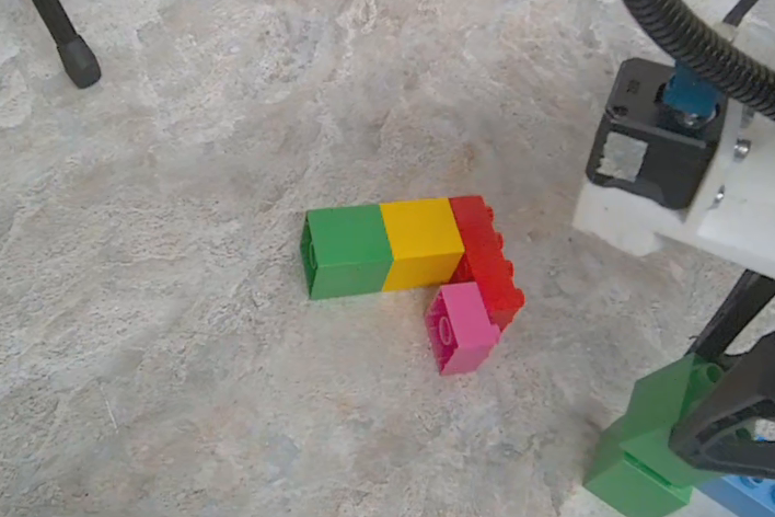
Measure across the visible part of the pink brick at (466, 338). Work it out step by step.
Physical size ≈ 3.9 cm
Edges: (450, 284), (476, 369)
Apparent size = sqrt((476 - 450)^2 + (369 - 284)^2) = 89 px
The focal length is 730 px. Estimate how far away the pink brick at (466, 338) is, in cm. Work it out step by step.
Distance = focal length * physical size / apparent size = 730 * 3.9 / 89 = 32.0 cm
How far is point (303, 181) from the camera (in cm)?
40.4
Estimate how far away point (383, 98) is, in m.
0.444
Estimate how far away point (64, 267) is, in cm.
35.6
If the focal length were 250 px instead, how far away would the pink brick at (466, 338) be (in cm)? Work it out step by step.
Distance = focal length * physical size / apparent size = 250 * 3.9 / 89 = 11.0 cm
